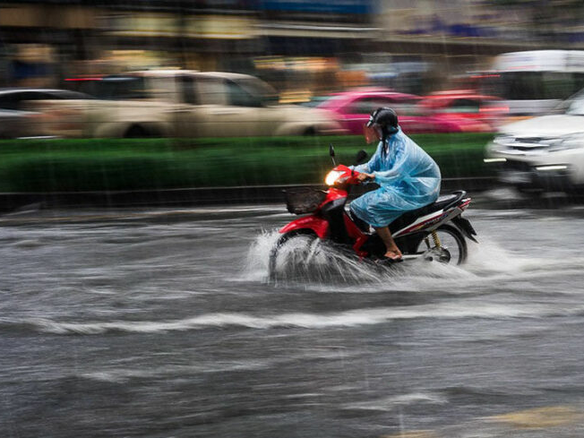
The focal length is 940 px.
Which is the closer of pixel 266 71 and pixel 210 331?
pixel 210 331

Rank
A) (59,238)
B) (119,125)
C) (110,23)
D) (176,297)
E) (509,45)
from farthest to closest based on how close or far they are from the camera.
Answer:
(509,45)
(110,23)
(119,125)
(59,238)
(176,297)

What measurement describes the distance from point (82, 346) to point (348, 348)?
1705mm

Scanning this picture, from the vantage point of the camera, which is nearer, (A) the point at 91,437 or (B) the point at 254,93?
(A) the point at 91,437

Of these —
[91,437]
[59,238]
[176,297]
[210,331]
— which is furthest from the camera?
[59,238]

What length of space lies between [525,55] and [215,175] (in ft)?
35.2

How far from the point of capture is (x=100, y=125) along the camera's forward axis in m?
16.8

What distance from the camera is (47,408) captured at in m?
4.76

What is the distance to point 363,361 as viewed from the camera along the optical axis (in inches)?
221

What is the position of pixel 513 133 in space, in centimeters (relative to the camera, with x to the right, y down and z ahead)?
(325, -125, 1384)

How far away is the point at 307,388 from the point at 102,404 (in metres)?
1.09

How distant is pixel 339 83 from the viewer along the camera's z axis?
29794mm

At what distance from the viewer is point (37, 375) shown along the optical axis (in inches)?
210

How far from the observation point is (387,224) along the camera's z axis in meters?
7.88

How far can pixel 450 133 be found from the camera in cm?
1999

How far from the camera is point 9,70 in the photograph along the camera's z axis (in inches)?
931

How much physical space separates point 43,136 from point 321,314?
451 inches

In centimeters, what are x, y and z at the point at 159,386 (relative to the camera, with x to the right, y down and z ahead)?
(-72, 91, 512)

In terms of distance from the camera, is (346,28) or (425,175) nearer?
(425,175)

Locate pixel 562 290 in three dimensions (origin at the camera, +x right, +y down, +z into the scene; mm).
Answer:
(2193, 580, 7638)

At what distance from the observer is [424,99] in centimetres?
2091

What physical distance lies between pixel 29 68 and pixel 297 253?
58.2 ft

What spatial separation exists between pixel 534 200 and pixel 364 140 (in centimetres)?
397
